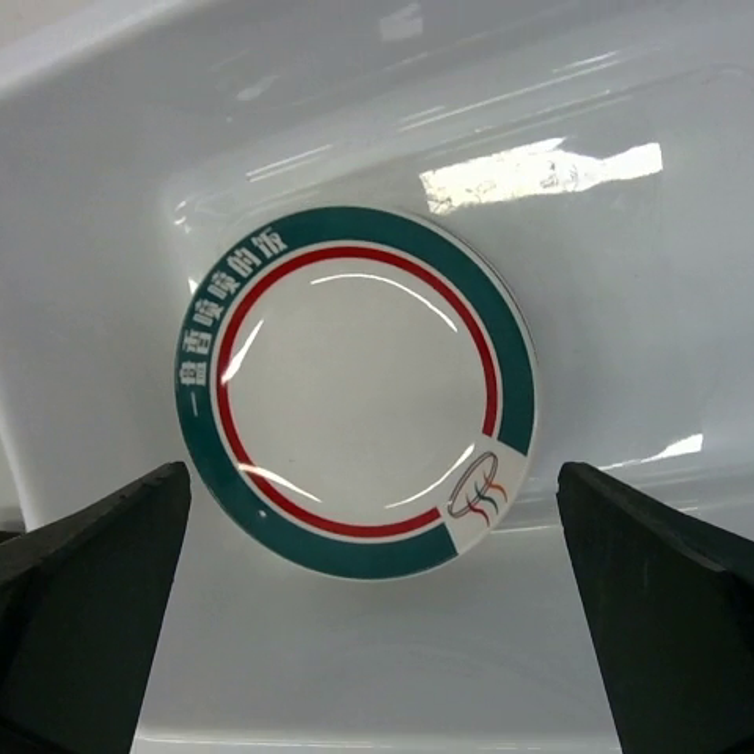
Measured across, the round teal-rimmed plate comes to 19.8 centimetres.
